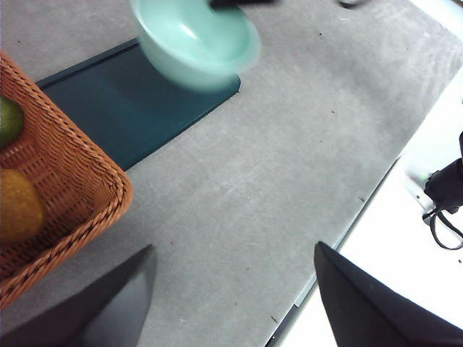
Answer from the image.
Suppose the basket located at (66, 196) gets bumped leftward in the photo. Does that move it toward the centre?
No
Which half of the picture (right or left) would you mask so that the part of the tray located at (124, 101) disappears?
Left
